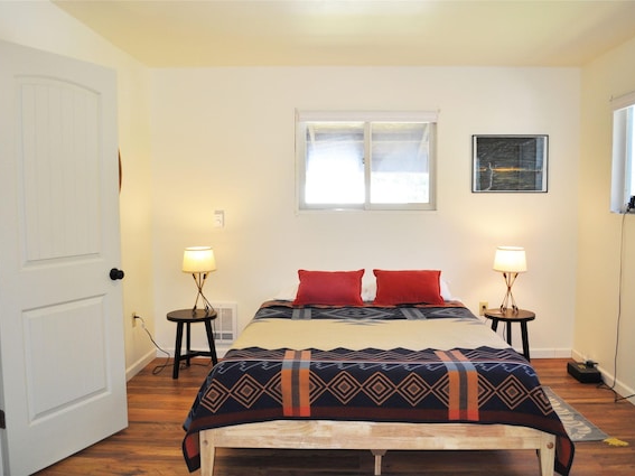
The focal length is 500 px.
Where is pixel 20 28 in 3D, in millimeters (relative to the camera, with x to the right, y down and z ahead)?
(-1559, -1100, 2669)

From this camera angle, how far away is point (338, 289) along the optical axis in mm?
3785

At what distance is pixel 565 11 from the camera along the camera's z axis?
294cm

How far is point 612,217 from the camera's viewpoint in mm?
3639

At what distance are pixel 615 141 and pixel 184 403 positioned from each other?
140 inches

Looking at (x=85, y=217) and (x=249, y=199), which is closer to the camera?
(x=85, y=217)

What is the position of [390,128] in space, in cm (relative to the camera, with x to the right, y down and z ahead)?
(62, -94, 429)

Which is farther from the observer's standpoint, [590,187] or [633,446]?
[590,187]

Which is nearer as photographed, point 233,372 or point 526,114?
point 233,372

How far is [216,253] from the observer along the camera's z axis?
431 cm

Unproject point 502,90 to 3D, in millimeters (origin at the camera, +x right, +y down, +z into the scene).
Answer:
(1541, -1233, 4159)

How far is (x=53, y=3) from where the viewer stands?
9.59 ft

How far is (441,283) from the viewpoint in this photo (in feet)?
13.0

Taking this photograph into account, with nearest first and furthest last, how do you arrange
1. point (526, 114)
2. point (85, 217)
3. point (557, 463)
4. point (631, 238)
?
point (557, 463) → point (85, 217) → point (631, 238) → point (526, 114)

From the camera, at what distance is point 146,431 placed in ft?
9.77

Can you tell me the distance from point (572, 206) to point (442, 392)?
2590 mm

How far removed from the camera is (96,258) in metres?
2.83

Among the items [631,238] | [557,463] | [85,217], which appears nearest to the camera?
[557,463]

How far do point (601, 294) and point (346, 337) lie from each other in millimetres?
2182

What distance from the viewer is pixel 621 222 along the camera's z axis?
3.52 meters

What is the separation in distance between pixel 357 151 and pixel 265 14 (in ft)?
5.16

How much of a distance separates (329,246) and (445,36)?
6.09 ft

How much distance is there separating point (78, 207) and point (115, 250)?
0.34 m
